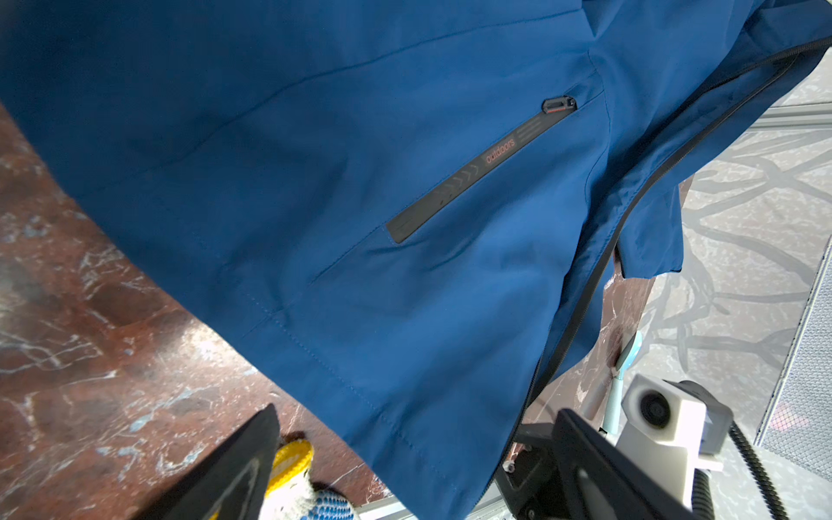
hand-frame displacement to the blue cloth seen at [244, 131] (centimeters; positive means right and down and forward): -6.0, -7.9, 5.3
Euclidean distance to the slanted pocket zipper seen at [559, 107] from fingertips (centimeters): 22.1
